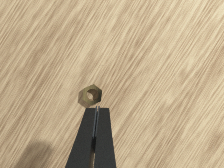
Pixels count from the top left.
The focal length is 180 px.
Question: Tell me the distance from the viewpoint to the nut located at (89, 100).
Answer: 18.9 centimeters

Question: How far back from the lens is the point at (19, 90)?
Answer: 19.5 centimeters

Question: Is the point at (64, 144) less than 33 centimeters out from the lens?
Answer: Yes

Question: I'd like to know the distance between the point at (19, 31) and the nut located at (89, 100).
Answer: 10.2 centimeters

